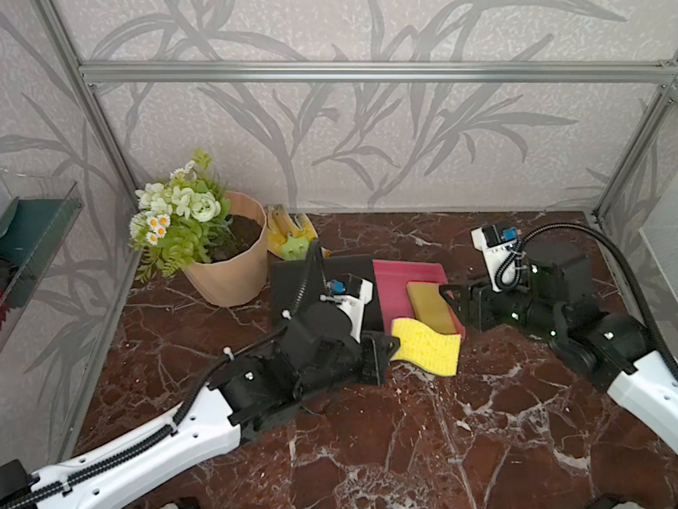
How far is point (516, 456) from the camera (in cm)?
84.9
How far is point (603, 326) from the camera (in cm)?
53.8
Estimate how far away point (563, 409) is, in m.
0.90
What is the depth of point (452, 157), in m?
1.16
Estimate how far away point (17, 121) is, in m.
0.82
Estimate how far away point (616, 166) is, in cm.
116.0
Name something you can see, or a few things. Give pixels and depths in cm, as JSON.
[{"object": "green white artificial flowers", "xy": [176, 219], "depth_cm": 81.3}, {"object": "dark green trowel", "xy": [31, 226], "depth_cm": 76.0}]
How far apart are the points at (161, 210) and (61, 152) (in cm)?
31.3
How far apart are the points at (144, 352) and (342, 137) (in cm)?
63.0
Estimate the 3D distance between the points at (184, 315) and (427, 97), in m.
0.70
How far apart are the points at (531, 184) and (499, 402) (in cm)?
58.0
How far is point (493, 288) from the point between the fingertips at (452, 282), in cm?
10.5
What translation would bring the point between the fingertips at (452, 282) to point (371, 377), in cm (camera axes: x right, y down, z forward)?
-13.2, 11.6, -12.4
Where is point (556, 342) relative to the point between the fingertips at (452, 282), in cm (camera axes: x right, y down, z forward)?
7.7, 5.6, -20.0
